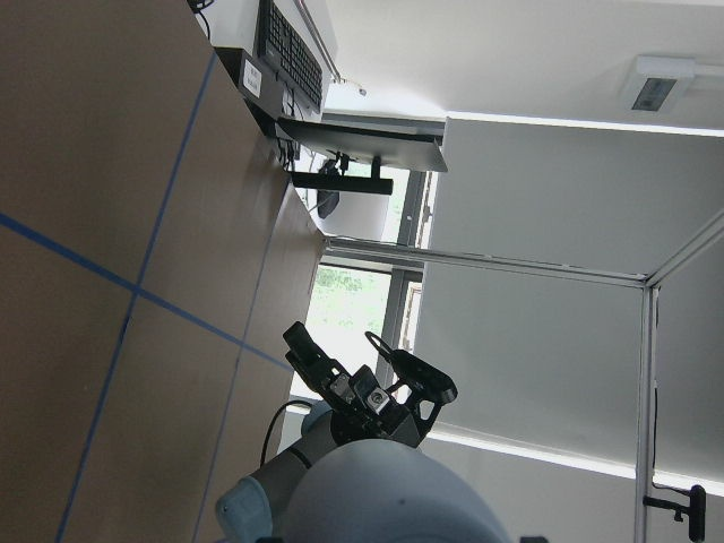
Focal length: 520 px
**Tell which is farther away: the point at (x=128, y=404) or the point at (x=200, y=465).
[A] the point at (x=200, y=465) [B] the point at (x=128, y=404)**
A

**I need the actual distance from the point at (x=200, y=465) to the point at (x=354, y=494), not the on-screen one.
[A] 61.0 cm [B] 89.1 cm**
B

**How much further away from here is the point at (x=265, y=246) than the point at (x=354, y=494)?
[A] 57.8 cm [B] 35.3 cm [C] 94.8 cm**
C

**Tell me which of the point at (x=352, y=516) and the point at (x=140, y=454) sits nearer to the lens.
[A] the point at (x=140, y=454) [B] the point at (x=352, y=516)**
B

